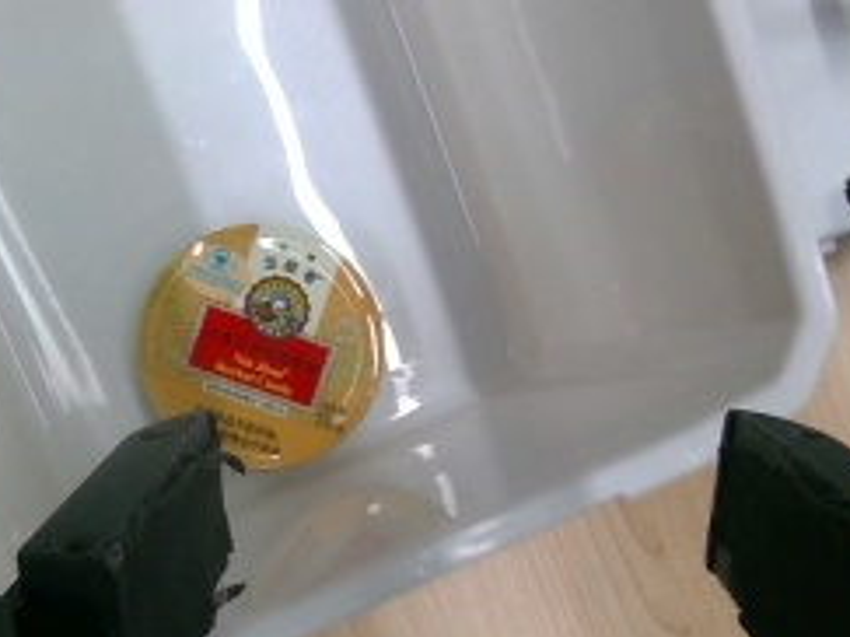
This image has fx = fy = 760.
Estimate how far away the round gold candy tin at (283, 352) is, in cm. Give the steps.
Physical span ~ 7.2 cm
Edges: (159, 278), (368, 404)
Apparent span = sqrt((368 - 159)**2 + (404 - 278)**2) = 244 px
Distance from the camera = focal length * physical span / apparent span = 760 * 7.2 / 244 = 22.4 cm
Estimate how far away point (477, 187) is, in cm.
25.6
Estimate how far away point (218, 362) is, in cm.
22.6
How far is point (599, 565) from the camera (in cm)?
27.0
